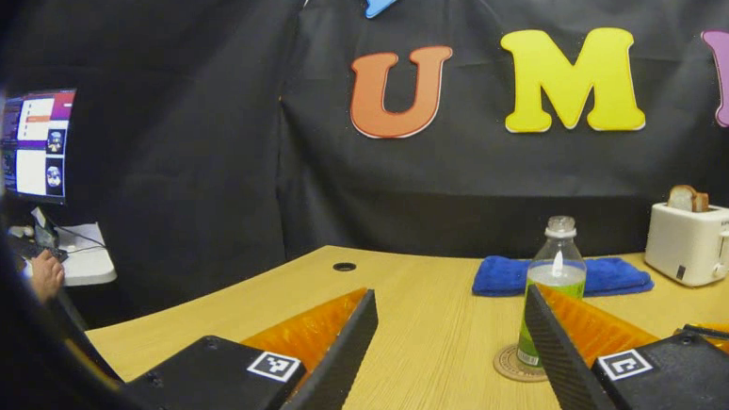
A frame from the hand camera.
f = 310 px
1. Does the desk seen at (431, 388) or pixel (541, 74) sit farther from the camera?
pixel (541, 74)
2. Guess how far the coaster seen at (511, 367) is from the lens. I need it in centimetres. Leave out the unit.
24.9
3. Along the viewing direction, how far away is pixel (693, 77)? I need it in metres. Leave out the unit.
0.311
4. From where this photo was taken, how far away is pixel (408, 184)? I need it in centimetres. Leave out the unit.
71.5
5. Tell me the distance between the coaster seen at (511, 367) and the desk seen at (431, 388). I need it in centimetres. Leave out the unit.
8.8
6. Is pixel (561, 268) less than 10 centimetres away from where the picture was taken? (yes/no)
No
